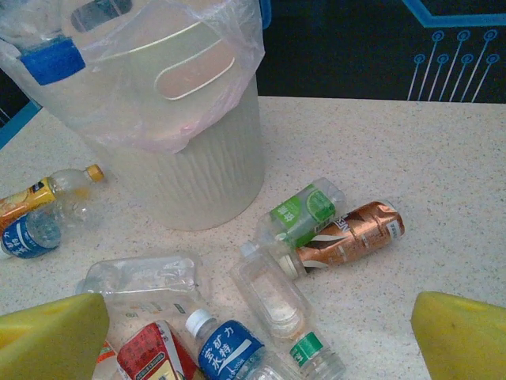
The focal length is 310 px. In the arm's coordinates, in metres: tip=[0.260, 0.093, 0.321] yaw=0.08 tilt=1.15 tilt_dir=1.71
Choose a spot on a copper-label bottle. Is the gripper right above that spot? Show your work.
Copper-label bottle: at (352, 233)
Where the gripper would land: below the image
Error right in the image: about 0.084 m
Error up in the image: about 0.174 m
Image right, in the arm's axes = (cos(yaw), sin(yaw)) = (cos(0.08), sin(0.08)) = (0.997, 0.080)
Image up, in the arm's axes = (-sin(yaw), cos(yaw)) = (-0.080, 0.997)
Move = error right * image right + error up * image up = 0.084 * (0.997, 0.080) + 0.174 * (-0.080, 0.997) = (0.070, 0.180) m
New position = tip + move = (0.260, 0.093) + (0.070, 0.180) = (0.330, 0.273) m
Distance to move = sqrt(0.070^2 + 0.180^2) = 0.193 m
Lined up (within 0.02 m)? 0.193 >= 0.02, so no
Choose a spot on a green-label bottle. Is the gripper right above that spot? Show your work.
Green-label bottle: at (304, 214)
Where the gripper would land: below the image
Error right in the image: about 0.029 m
Error up in the image: about 0.209 m
Image right, in the arm's axes = (cos(yaw), sin(yaw)) = (cos(0.08), sin(0.08)) = (0.997, 0.080)
Image up, in the arm's axes = (-sin(yaw), cos(yaw)) = (-0.080, 0.997)
Move = error right * image right + error up * image up = 0.029 * (0.997, 0.080) + 0.209 * (-0.080, 0.997) = (0.012, 0.211) m
New position = tip + move = (0.260, 0.093) + (0.012, 0.211) = (0.272, 0.304) m
Distance to move = sqrt(0.012^2 + 0.211^2) = 0.211 m
Lined up (within 0.02 m)? 0.211 >= 0.02, so no
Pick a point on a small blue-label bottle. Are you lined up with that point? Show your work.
Small blue-label bottle: at (225, 347)
Where the gripper would land: below the image
Error right in the image: about -0.068 m
Error up in the image: about 0.048 m
Image right, in the arm's axes = (cos(yaw), sin(yaw)) = (cos(0.08), sin(0.08)) = (0.997, 0.080)
Image up, in the arm's axes = (-sin(yaw), cos(yaw)) = (-0.080, 0.997)
Move = error right * image right + error up * image up = -0.068 * (0.997, 0.080) + 0.048 * (-0.080, 0.997) = (-0.072, 0.042) m
New position = tip + move = (0.260, 0.093) + (-0.072, 0.042) = (0.188, 0.135) m
Distance to move = sqrt((-0.072)^2 + 0.042^2) = 0.083 m
Lined up (within 0.02 m)? 0.083 >= 0.02, so no
